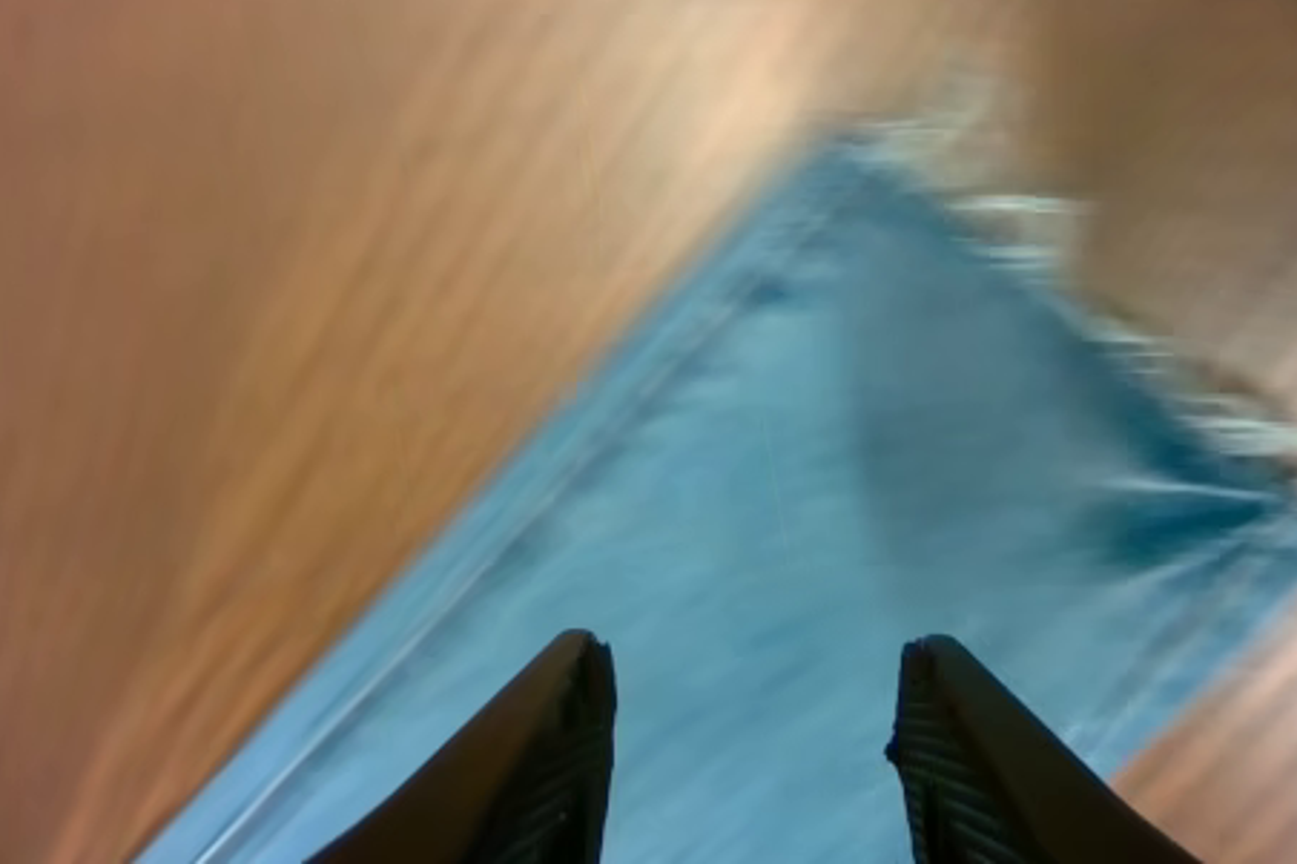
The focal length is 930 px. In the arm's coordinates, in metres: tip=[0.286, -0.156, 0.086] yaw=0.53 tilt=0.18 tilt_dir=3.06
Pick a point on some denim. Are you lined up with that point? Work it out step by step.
Denim: pixel (859, 463)
Spot straight below the gripper: (828, 366)
Gap right in the image ≈ 0.007 m
Gap up in the image ≈ -0.020 m
Image right, in the arm's axes = (cos(yaw), sin(yaw)) = (cos(0.53), sin(0.53)) = (0.863, 0.506)
Image up, in the arm's axes = (-sin(yaw), cos(yaw)) = (-0.506, 0.863)
Move = gap right · image right + gap up · image up = 0.007 · (0.863, 0.506) + (-0.020) · (-0.506, 0.863) = (0.016, -0.014) m
Goal = tip + move = (0.286, -0.156) + (0.016, -0.014) = (0.302, -0.170) m
Distance to move = √(0.016² + (-0.014)²) = 0.021 m
Lined up (within 0.02 m)? 0.021 ≥ 0.02, so no
